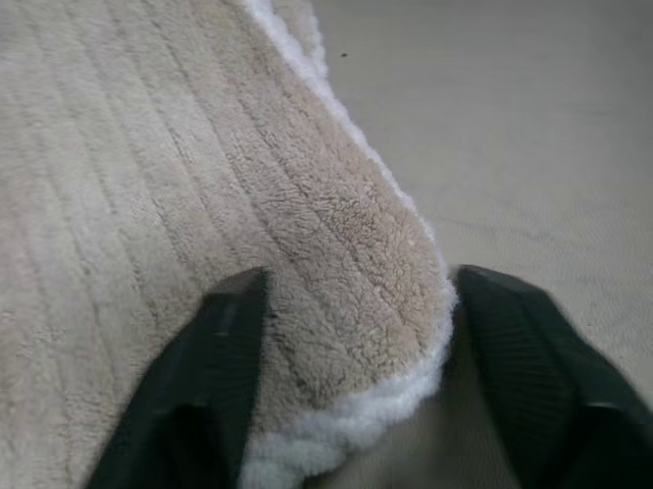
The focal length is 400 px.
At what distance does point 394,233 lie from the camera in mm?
102

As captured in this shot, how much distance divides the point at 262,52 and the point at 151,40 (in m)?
0.037

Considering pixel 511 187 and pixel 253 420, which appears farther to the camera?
pixel 511 187

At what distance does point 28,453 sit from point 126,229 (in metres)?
0.055

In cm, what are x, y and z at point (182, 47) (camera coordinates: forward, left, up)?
(12.6, 4.6, 6.4)

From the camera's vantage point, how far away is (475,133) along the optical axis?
0.119m

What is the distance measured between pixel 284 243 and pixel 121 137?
0.061 meters

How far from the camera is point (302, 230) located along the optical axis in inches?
4.04

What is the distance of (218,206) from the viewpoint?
0.107 meters

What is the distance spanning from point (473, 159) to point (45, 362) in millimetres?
123

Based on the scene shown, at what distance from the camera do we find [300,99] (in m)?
0.115

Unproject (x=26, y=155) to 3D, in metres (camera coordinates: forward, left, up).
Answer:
(0.117, 0.090, 0.027)

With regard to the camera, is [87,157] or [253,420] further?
[87,157]

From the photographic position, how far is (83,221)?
0.354ft

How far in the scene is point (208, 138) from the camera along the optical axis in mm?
114

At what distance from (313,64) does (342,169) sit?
0.039 metres

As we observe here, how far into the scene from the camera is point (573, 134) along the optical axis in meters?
0.117

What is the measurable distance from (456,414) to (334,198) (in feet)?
0.193

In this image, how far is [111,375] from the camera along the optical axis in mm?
92

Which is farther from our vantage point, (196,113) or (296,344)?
(196,113)

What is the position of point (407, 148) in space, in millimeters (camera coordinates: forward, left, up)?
(114, -23, 28)
